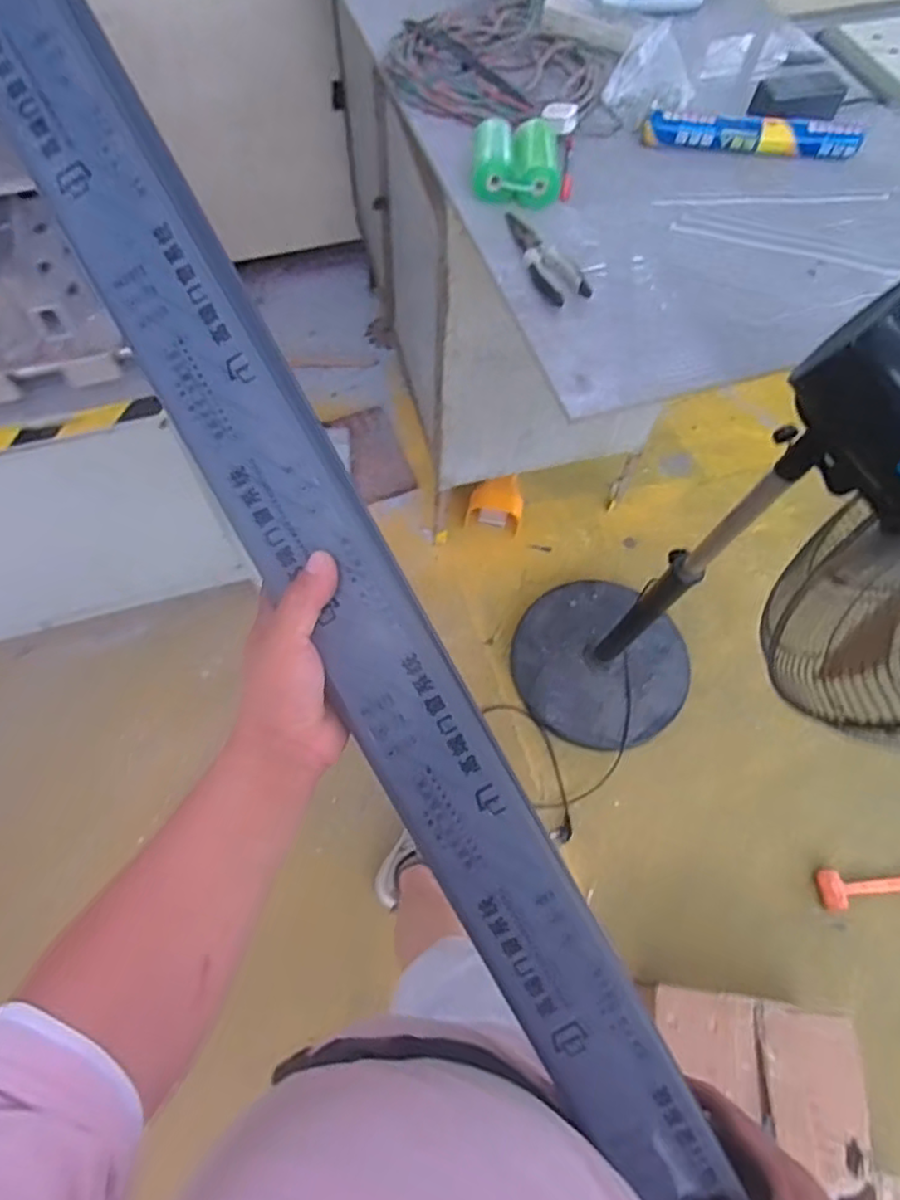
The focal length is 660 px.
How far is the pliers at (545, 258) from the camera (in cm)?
83.8
